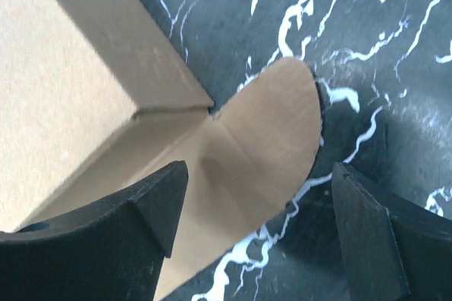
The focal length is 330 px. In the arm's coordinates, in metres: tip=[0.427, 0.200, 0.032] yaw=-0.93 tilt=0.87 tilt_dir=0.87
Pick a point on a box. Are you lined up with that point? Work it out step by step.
Box: pixel (83, 101)
Going straight down, the gripper lands at: (265, 165)
Gap right in the picture ~ -0.046 m
Gap up in the picture ~ 0.029 m
Picture right, in the arm's axes = (cos(yaw), sin(yaw)) = (cos(-0.93), sin(-0.93)) = (0.598, -0.802)
Picture up, in the arm's axes = (-sin(yaw), cos(yaw)) = (0.802, 0.598)
Move = gap right * picture right + gap up * picture up = -0.046 * (0.598, -0.802) + 0.029 * (0.802, 0.598) = (-0.004, 0.054) m
New position = tip + move = (0.427, 0.200) + (-0.004, 0.054) = (0.423, 0.254) m
Length of the move = sqrt((-0.004)**2 + 0.054**2) = 0.054 m
Lined up (within 0.02 m)? 0.054 >= 0.02, so no
